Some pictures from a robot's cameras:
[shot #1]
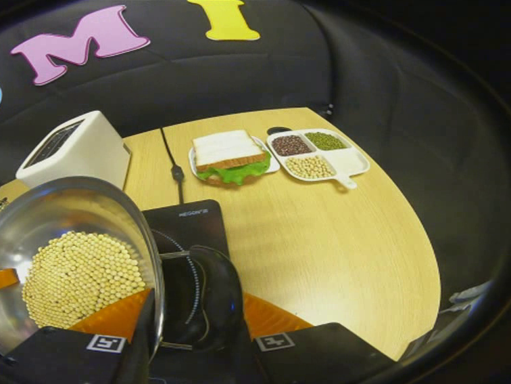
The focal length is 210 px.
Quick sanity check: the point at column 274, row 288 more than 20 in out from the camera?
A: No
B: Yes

A

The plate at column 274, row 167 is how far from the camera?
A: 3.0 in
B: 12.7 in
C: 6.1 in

B

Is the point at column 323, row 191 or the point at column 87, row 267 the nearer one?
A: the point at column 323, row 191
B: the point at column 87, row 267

B

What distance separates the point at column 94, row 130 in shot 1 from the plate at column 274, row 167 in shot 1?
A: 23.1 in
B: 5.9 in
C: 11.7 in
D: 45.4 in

C

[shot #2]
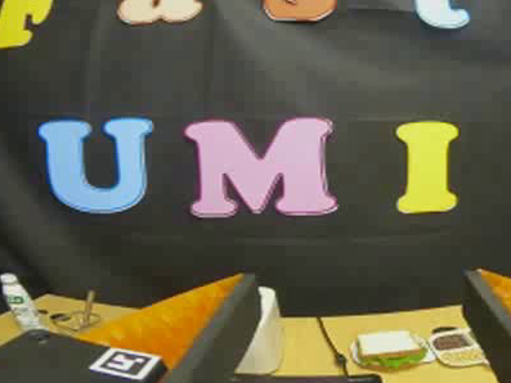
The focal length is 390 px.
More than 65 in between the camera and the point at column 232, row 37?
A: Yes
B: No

B

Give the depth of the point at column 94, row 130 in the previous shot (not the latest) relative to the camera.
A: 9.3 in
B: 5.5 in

A

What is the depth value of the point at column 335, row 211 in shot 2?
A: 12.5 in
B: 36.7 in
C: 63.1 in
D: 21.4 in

B

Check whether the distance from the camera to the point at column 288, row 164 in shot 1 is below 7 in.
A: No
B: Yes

A

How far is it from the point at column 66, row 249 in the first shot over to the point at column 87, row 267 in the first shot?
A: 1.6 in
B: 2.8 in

A

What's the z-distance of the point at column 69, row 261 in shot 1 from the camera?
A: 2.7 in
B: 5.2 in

B

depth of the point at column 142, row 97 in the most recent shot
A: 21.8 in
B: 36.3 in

B

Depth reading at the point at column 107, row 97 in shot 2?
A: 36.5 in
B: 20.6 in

A

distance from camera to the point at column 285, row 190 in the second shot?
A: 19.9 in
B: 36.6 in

B

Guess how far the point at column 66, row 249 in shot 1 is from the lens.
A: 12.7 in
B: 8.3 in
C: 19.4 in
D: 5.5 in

D

